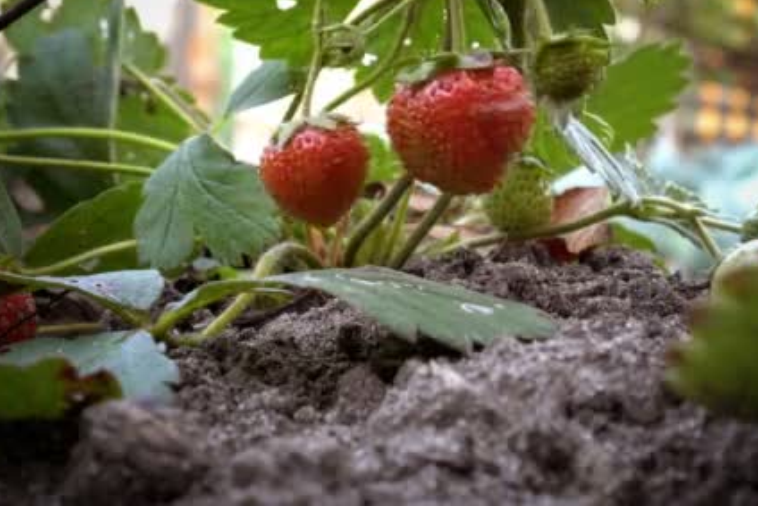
the ripe red strawberry at <462, 126> z distance from camera: 13.8 inches
the strawberry calyx at <446, 65> z distance from camera: 13.9 inches
nearer of the green strawberry leaf at <426, 306> and pixel <63, 138>: the green strawberry leaf at <426, 306>
